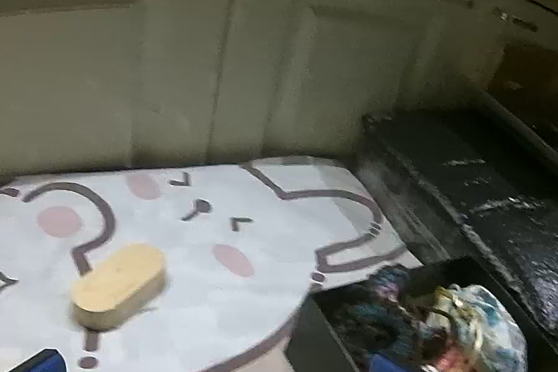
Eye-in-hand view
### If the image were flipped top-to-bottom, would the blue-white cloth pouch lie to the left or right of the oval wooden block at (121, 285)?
right

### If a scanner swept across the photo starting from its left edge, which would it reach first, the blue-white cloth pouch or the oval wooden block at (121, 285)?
the oval wooden block

